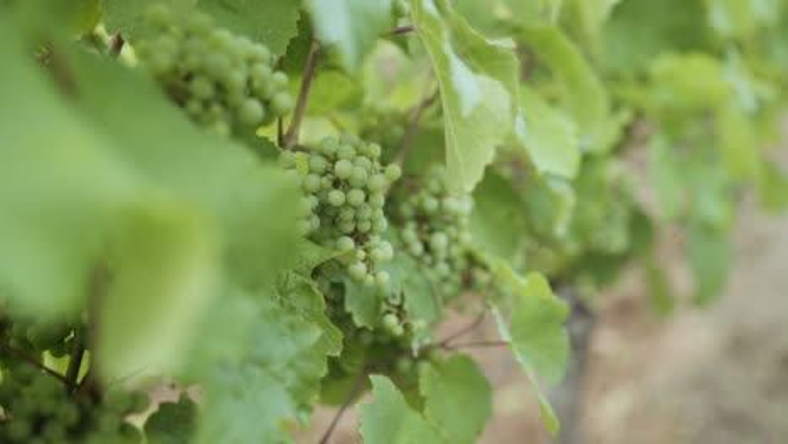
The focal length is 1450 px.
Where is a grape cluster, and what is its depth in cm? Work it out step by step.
Pixel: (212, 71)
Endpoints: (147, 22), (282, 115)
Span in pixels = sqrt((282 - 147)**2 + (115 - 22)**2) = 164 px
True span ~ 8.0 cm
Distance = focal length * true span / span in pixels = 1450 * 8.0 / 164 = 70.7 cm
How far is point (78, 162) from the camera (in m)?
0.542
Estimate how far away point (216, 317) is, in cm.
59.4
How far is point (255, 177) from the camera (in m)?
0.590
